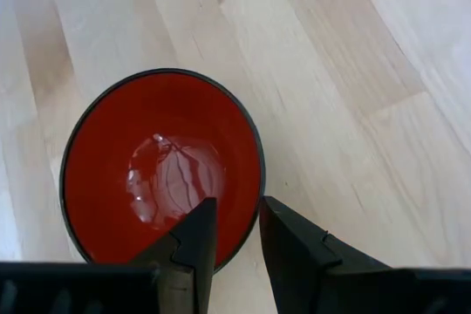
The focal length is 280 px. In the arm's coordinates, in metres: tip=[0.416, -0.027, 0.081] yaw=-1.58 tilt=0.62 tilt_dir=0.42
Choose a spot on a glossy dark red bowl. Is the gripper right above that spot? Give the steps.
Glossy dark red bowl: pixel (163, 148)
Spot straight below the gripper: (251, 211)
Offset right in the image ≈ -0.056 m
Offset up in the image ≈ 0.039 m
Image right, in the arm's axes = (cos(yaw), sin(yaw)) = (cos(-1.58), sin(-1.58)) = (-0.009, -1.000)
Image up, in the arm's axes = (-sin(yaw), cos(yaw)) = (1.000, -0.009)
Move = offset right × image right + offset up × image up = -0.056 × (-0.009, -1.000) + 0.039 × (1.000, -0.009) = (0.040, 0.056) m
New position = tip + move = (0.416, -0.027) + (0.040, 0.056) = (0.456, 0.029) m
Length of the move = √(0.040² + 0.056²) = 0.069 m
Lined up (within 0.02 m)? 0.069 ≥ 0.02, so no
